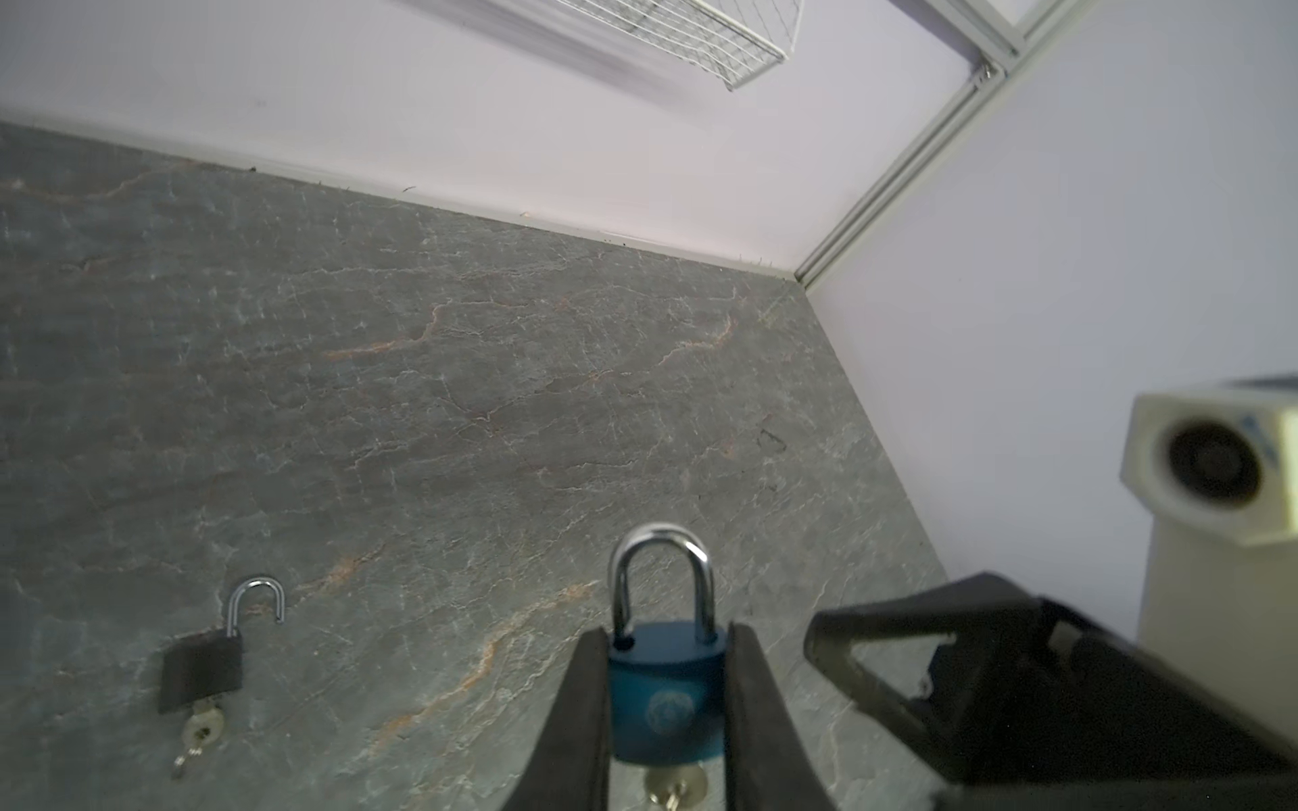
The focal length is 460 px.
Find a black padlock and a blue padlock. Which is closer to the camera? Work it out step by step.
Black padlock: pixel (205, 660), depth ≈ 25.6 cm
Blue padlock: pixel (664, 657), depth ≈ 8.4 cm
Compare the depths: 8.4 < 25.6
Closer: blue padlock
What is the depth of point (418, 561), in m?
0.337
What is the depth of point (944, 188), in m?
0.682
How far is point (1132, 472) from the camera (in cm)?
13.5
